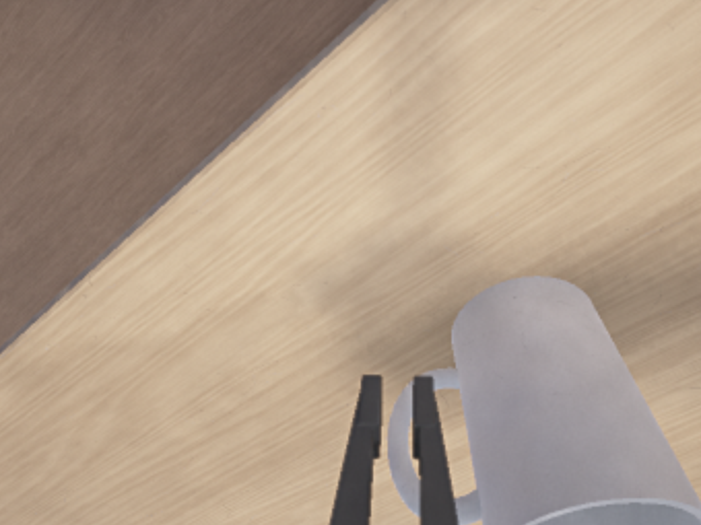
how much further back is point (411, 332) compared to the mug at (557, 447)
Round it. approximately 9 centimetres
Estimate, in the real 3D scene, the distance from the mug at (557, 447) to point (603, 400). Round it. approximately 3 centimetres
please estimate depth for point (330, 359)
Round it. approximately 27 centimetres
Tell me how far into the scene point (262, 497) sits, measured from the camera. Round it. approximately 37 centimetres
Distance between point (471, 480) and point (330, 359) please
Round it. approximately 17 centimetres
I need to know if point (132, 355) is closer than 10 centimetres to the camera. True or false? false
